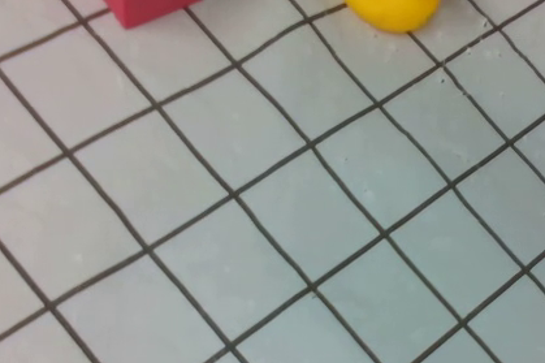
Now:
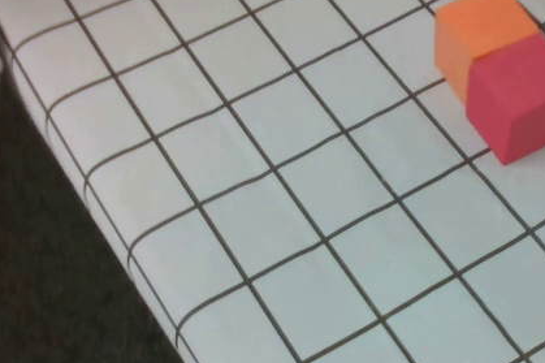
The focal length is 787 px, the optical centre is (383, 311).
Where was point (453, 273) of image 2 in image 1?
[62, 152]
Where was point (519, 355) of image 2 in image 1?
[142, 248]
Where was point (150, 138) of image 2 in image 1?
out of view
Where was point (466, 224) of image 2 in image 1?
[79, 95]
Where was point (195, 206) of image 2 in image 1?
out of view
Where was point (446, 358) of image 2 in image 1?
[54, 251]
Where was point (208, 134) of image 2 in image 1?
out of view
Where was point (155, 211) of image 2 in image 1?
out of view
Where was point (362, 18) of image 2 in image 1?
out of view
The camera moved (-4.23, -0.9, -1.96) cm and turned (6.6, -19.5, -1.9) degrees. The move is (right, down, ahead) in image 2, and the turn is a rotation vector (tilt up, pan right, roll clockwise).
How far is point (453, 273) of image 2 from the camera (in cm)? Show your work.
In image 1: (62, 152)
Lens distortion: small
Without the rotation = (62, 152) rotated by (-6.6, 19.5, 1.9) degrees = (352, 248)
Disparity in x = 352 - 453 = -101 px
Pixels from centre = 352 - 383 = -31 px
Depth = (focal length * move right - pixels from centre * move ahead) / disparity = (787 * (-4.23) - (-31) * (-1.96)) / (-101) = (-3329.01 - 60.76) / (-101) = -3389.77 / (-101) = 33.6 cm
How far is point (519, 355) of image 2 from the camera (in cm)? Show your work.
In image 1: (142, 248)
Lens distortion: small
Without the rotation = (142, 248) rotated by (-6.6, 19.5, 1.9) degrees = (418, 337)
Disparity in x = 418 - 519 = -101 px
Pixels from centre = 418 - 383 = 35 px
Depth = (focal length * move right - pixels from centre * move ahead) / disparity = (787 * (-4.23) - 35 * (-1.96)) / (-101) = (-3329.01 - (-68.6)) / (-101) = -3260.41 / (-101) = 32.3 cm
